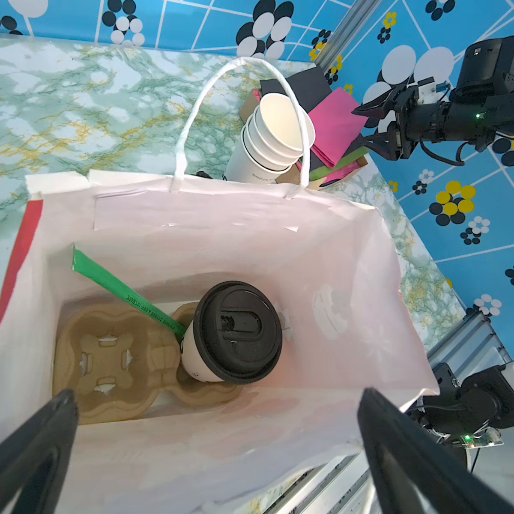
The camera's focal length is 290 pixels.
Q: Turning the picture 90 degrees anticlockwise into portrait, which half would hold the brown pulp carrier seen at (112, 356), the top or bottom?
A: bottom
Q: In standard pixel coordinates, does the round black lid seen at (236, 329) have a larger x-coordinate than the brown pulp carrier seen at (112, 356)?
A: yes
